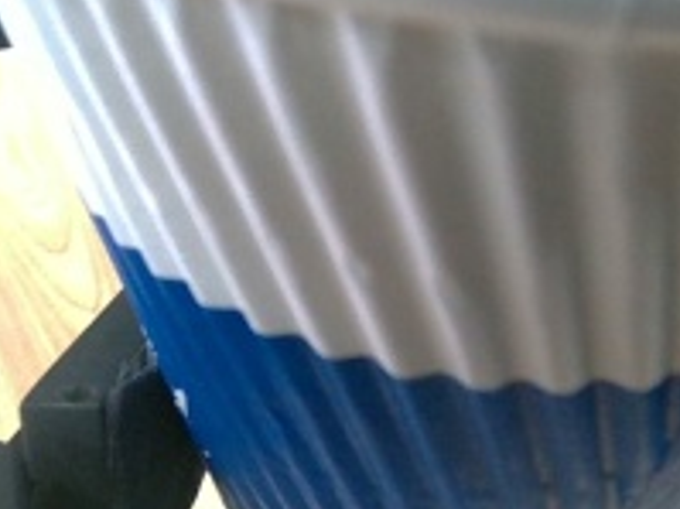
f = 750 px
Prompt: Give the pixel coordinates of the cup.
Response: <486, 374>

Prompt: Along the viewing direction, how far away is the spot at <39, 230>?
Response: 11.8 inches.

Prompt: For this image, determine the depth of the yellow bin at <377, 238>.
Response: No yellow bin in this image.

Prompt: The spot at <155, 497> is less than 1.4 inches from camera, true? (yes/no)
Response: No.

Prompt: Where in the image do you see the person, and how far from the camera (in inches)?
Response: Not in the image.

